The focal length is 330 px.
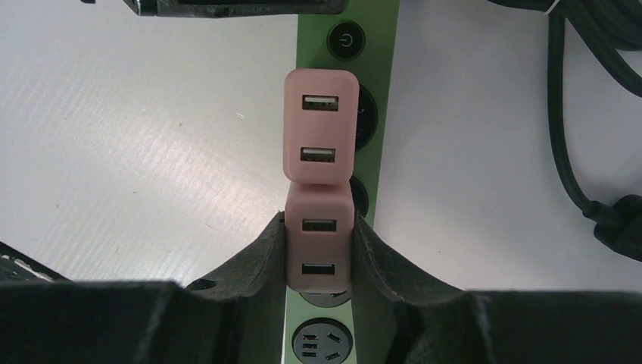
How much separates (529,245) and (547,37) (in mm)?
124

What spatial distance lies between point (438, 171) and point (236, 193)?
122 millimetres

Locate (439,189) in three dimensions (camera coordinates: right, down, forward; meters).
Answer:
(0.070, 0.004, 0.197)

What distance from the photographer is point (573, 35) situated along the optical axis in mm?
172

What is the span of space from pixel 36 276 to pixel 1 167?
0.074m

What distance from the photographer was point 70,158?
19.2 centimetres

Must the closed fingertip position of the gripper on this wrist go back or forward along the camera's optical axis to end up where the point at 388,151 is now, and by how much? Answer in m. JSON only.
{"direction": "forward", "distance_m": 0.041}

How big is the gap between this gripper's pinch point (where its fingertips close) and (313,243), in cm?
2.8

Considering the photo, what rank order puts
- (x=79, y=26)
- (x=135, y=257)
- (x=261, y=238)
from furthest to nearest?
(x=135, y=257) > (x=79, y=26) > (x=261, y=238)

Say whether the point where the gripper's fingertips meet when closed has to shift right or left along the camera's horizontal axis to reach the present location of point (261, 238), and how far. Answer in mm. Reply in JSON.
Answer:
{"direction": "left", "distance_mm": 19}

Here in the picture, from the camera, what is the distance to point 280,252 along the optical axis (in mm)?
99

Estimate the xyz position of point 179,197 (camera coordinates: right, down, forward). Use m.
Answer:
(-0.088, 0.009, 0.199)

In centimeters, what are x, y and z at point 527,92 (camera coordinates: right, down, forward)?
(11.4, -5.0, 18.1)

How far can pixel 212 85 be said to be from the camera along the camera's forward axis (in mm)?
179

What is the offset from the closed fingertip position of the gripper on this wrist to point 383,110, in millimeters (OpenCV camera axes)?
(30, -51, 4)

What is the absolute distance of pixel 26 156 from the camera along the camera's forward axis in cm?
19.1

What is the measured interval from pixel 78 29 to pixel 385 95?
16.5cm

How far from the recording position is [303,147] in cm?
11.6

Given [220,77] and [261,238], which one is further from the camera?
[220,77]

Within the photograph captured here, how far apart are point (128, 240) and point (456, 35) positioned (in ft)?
0.753

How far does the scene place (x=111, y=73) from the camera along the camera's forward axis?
0.178 metres

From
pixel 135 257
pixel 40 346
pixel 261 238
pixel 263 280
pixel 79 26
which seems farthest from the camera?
pixel 135 257

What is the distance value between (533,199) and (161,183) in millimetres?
227

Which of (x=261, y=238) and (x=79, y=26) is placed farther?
(x=79, y=26)

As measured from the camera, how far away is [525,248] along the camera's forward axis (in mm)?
209

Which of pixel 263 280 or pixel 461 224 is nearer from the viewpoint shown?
pixel 263 280

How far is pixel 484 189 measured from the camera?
0.197 metres
